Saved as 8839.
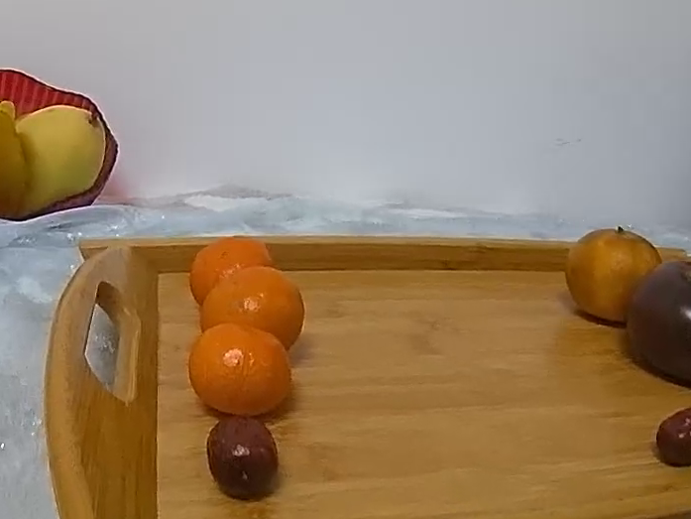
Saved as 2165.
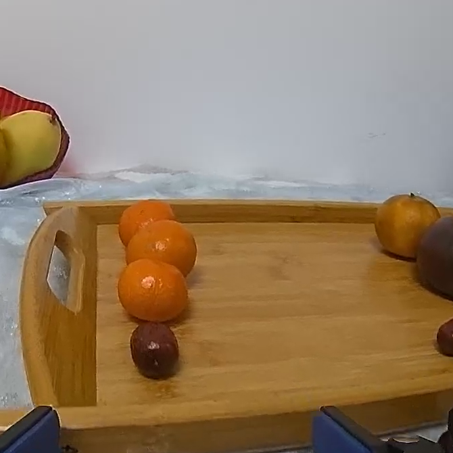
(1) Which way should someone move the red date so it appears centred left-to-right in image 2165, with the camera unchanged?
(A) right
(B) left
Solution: (A) right
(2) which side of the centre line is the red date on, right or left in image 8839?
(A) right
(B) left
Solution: (B) left
